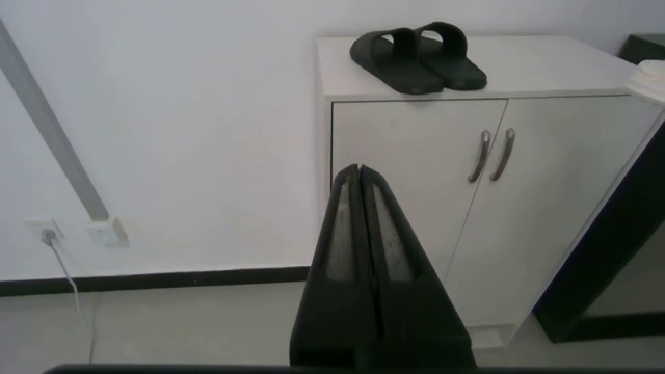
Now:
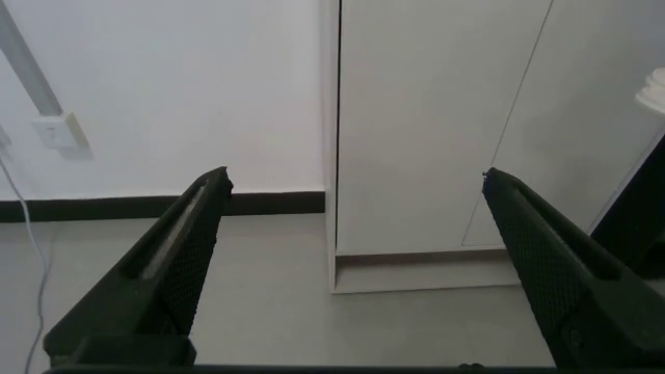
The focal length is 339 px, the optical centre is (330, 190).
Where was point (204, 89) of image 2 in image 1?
[222, 202]
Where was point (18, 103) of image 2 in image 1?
[74, 213]
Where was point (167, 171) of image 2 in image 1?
[190, 255]
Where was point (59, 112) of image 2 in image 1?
[107, 218]
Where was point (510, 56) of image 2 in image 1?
[447, 230]
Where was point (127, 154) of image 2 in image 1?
[157, 244]
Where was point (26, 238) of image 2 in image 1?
[72, 307]
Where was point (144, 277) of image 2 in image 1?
on the gripper
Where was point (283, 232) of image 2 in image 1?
[283, 300]
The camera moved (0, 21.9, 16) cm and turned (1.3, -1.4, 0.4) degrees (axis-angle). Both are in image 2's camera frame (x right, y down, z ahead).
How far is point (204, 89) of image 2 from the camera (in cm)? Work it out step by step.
Same point in image 1: (222, 202)
Lens distortion: small
With the camera's turn undone = (222, 202) rotated by (-1.3, 1.4, -0.4) degrees = (231, 210)
Parallax in y = 210 − 89 = 121 px
Pixels from centre = 210 − 190 = 20 px
Depth = (focal length × move down − pixels from centre × move ahead) ÷ parallax = (339 × 21.9 − 20 × 16) ÷ 121 = (7424.1 − 320) ÷ 121 = 7104.1 ÷ 121 = 58.7 cm
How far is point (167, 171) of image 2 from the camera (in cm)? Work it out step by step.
Same point in image 1: (190, 255)
Lens distortion: small
With the camera's turn undone = (190, 255) rotated by (-1.3, 1.4, -0.4) degrees = (199, 263)
Parallax in y = 263 − 171 = 92 px
Pixels from centre = 263 − 190 = 73 px
Depth = (focal length × move down − pixels from centre × move ahead) ÷ parallax = (339 × 21.9 − 73 × 16) ÷ 92 = (7424.1 − 1168) ÷ 92 = 6256.1 ÷ 92 = 68.0 cm
